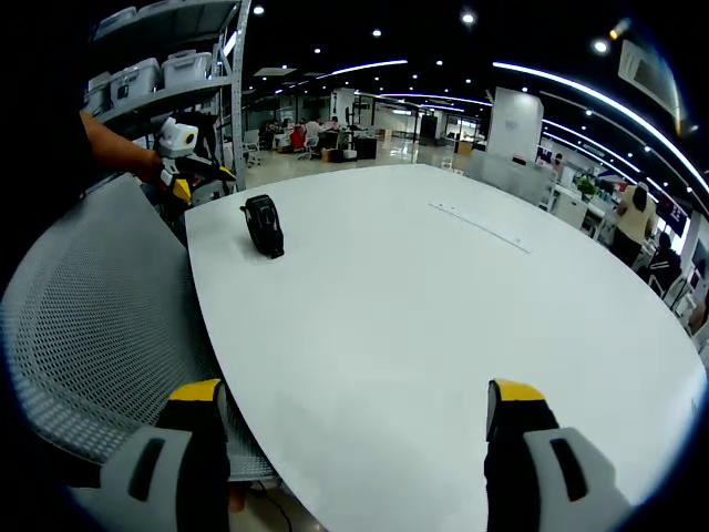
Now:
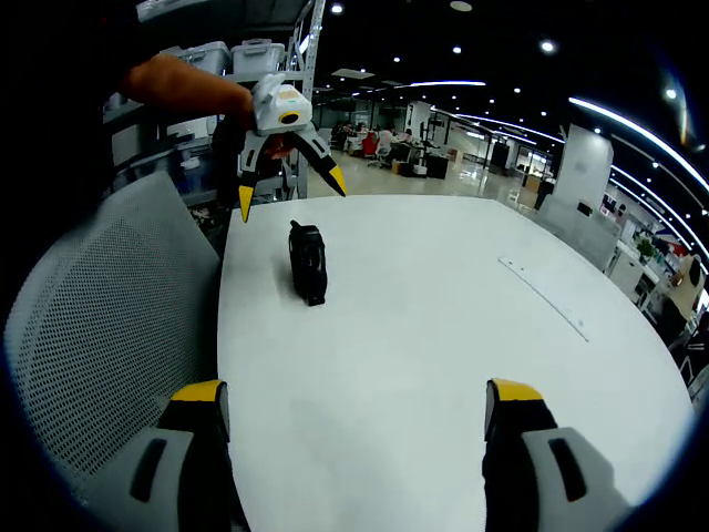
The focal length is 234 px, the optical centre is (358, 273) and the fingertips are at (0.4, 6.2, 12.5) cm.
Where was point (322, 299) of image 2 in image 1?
[281, 251]
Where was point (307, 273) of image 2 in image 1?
[265, 231]
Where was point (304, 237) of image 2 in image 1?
[258, 202]
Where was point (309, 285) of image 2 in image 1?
[269, 239]
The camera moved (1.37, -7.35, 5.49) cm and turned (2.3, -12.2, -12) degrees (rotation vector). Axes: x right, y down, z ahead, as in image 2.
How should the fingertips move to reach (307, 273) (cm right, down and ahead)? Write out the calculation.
Match in image 1: (265, 231)
Lens distortion: too large to triangulate
Estimated depth ≈ 31.0 cm
Right of the camera ≈ -6.9 cm
Down from the camera ≈ -0.1 cm
From the fingertips = (right, down, depth) − fingertips = (-6.9, -0.1, 31.0) − (0.4, 6.2, 12.5) = (-7.3, -6.3, 18.5) cm
Would closing now pinch that exact spot? no
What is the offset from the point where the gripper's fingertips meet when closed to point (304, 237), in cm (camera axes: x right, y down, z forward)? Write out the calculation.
Match in image 1: (258, 202)
Lens distortion: too large to triangulate
Estimated depth ≈ 30.7 cm
Right of the camera ≈ -7.4 cm
Down from the camera ≈ -4.9 cm
From the fingertips = (right, down, depth) − fingertips = (-7.4, -4.9, 30.7) − (0.4, 6.2, 12.5) = (-7.8, -11.1, 18.2) cm
Would closing now pinch that exact spot? no
